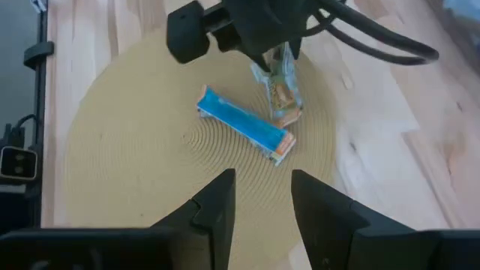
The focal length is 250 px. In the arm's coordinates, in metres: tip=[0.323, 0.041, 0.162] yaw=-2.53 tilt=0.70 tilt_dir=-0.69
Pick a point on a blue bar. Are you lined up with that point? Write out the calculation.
Blue bar: pixel (244, 125)
Where the gripper would land, going straight down: (285, 201)
Error right in the picture ≈ -0.042 m
Error up in the picture ≈ 0.084 m
Picture right, in the arm's axes = (cos(yaw), sin(yaw)) = (cos(-2.53), sin(-2.53)) = (-0.819, -0.574)
Picture up, in the arm's axes = (-sin(yaw), cos(yaw)) = (0.574, -0.819)
Move = error right × picture right + error up × picture up = -0.042 × (-0.819, -0.574) + 0.084 × (0.574, -0.819) = (0.083, -0.045) m
New position = tip + move = (0.323, 0.041) + (0.083, -0.045) = (0.406, -0.004) m
Distance to move = √(0.083² + (-0.045)²) = 0.094 m
Lined up (within 0.02 m)? 0.094 ≥ 0.02, so no
